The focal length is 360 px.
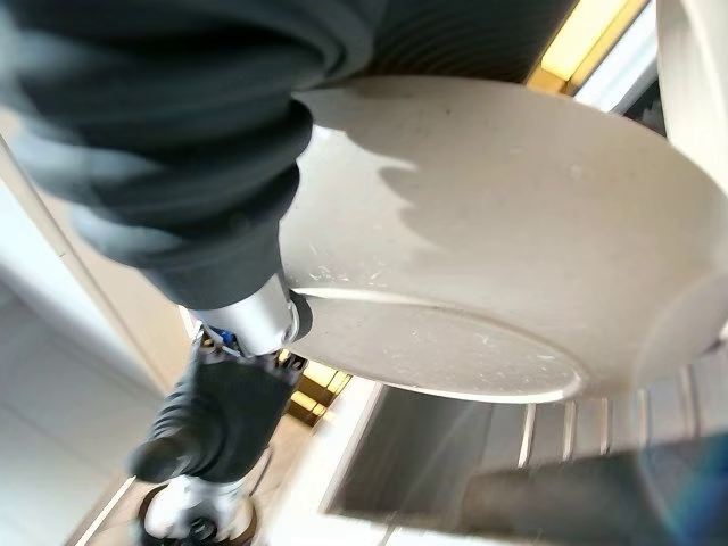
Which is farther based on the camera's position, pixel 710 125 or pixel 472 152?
pixel 710 125

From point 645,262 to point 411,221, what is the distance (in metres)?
0.059

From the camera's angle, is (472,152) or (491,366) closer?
(472,152)

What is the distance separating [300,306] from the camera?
0.450 feet

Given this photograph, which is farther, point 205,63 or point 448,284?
point 448,284

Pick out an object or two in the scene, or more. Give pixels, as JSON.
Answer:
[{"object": "plate", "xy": [489, 262]}]

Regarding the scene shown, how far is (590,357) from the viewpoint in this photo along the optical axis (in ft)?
0.326

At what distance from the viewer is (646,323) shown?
93 mm

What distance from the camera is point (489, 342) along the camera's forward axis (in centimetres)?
13.8

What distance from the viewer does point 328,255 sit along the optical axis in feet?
0.365

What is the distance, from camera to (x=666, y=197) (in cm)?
8.2

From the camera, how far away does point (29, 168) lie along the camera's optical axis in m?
0.066

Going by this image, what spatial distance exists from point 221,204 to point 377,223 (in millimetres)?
47

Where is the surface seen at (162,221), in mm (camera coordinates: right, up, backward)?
(-33, 12, -64)

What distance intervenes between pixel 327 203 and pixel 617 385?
4.06 inches

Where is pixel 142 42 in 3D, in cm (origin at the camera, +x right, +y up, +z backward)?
(-2.4, 2.9, -4.2)

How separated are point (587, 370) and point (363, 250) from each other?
7.1cm

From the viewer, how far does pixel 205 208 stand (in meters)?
0.062
